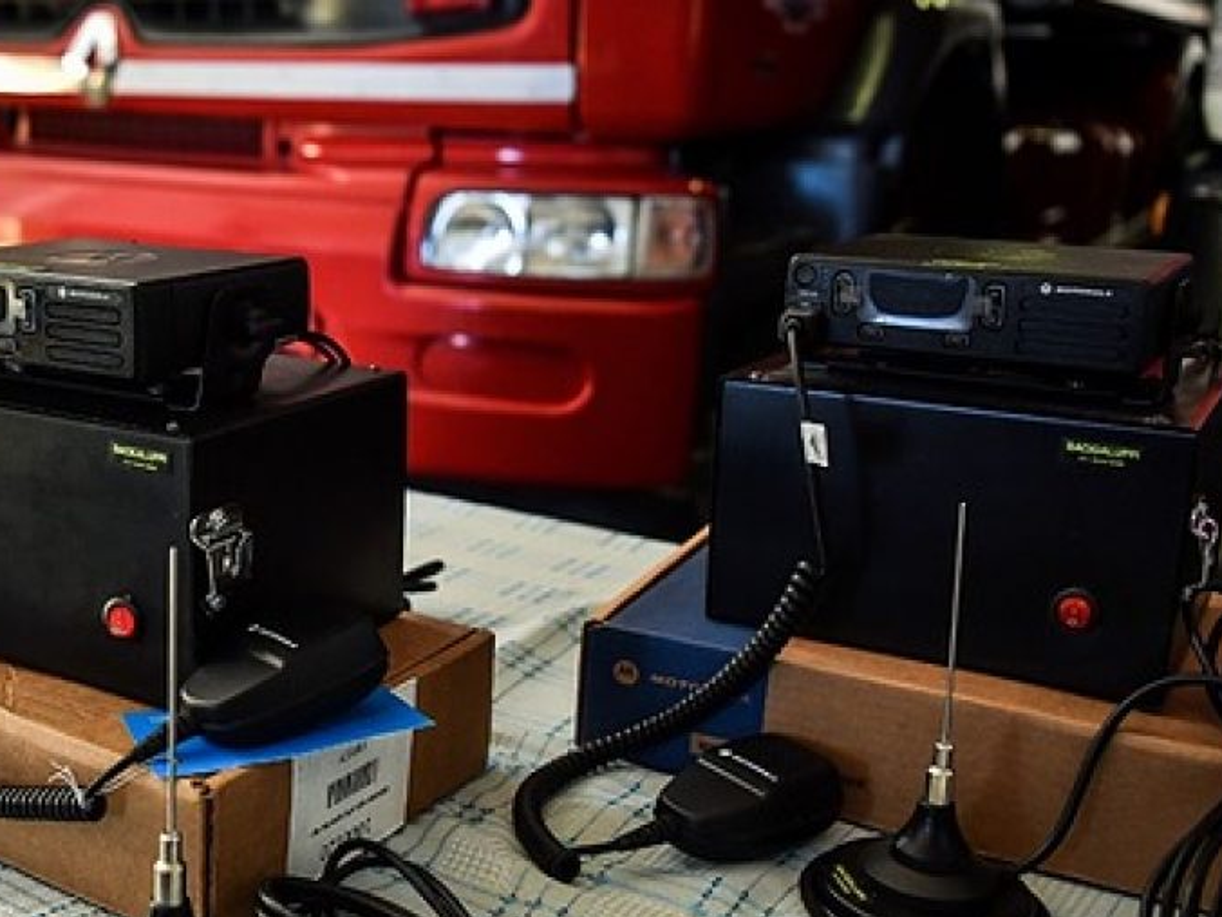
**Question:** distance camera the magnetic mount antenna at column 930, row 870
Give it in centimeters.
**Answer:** 107.1

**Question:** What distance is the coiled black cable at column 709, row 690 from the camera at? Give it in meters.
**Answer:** 1.177

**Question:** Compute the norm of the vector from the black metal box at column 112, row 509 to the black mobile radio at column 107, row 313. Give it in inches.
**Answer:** 3.5

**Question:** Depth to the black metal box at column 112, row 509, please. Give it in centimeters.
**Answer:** 111.1

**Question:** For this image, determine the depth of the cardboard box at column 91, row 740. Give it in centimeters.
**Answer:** 109.1

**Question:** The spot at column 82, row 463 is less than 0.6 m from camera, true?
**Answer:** nope

